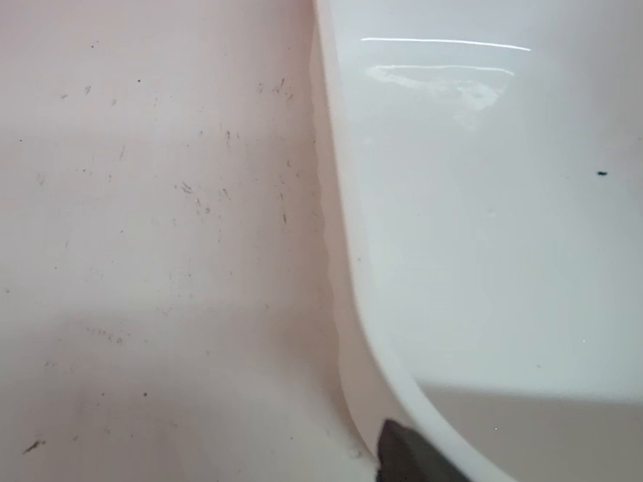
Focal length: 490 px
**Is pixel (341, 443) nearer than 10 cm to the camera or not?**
no

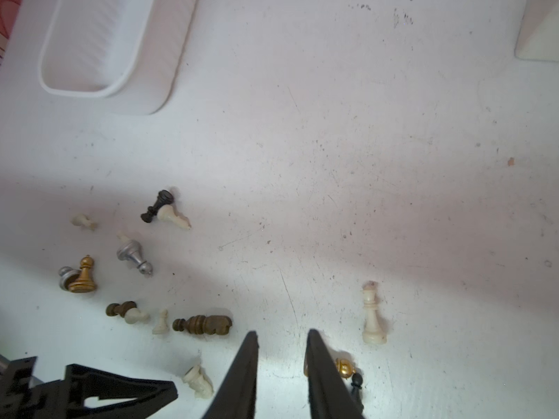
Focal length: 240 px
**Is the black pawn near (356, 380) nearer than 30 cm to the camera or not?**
yes

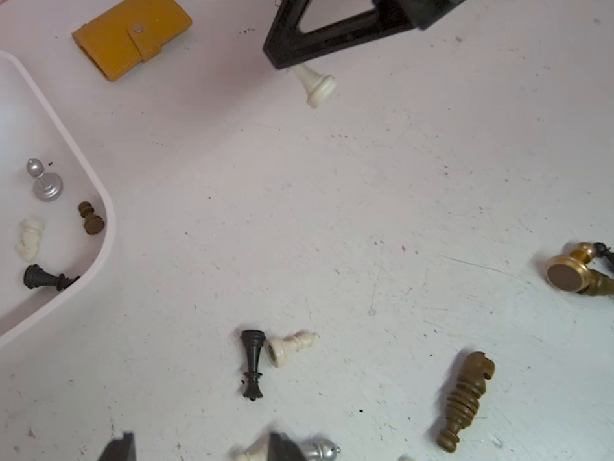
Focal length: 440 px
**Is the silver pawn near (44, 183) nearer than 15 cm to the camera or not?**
no

